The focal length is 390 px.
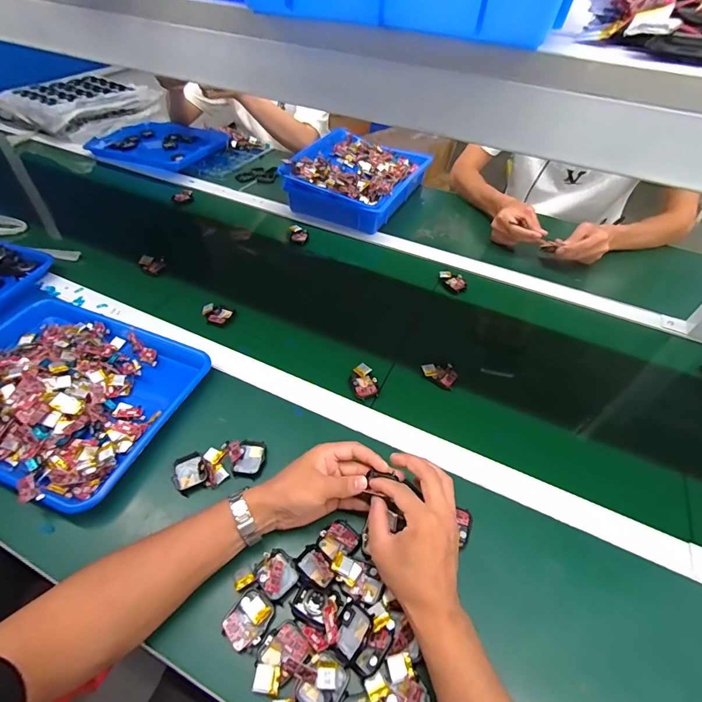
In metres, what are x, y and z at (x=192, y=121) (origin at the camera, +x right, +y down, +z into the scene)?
(-0.465, -0.675, 1.136)

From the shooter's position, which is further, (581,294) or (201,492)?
(581,294)

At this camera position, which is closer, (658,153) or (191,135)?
(658,153)

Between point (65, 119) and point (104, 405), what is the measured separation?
97.1 centimetres

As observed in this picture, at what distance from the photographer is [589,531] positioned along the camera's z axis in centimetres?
45.0

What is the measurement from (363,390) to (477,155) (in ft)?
2.381

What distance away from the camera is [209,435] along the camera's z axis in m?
0.507

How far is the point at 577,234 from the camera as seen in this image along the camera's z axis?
760 mm

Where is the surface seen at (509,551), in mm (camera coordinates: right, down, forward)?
(175, 222, 428)

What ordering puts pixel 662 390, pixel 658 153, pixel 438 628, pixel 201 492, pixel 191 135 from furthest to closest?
pixel 191 135, pixel 662 390, pixel 201 492, pixel 438 628, pixel 658 153

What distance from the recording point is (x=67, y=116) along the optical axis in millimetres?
1034

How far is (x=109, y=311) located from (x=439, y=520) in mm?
606

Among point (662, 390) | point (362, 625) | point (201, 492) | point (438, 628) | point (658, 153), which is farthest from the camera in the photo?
point (662, 390)

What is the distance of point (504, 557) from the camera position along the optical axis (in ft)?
1.394

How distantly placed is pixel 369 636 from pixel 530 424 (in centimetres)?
32.9

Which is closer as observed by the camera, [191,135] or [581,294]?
[581,294]

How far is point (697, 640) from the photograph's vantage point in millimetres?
378

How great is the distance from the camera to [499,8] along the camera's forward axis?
0.214 m

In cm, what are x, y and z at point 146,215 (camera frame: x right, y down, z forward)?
(-58.0, -38.6, 109.6)

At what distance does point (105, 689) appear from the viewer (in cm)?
81.9

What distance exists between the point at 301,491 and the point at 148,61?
429mm

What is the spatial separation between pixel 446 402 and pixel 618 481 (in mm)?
232

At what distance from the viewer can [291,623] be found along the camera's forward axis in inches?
14.53
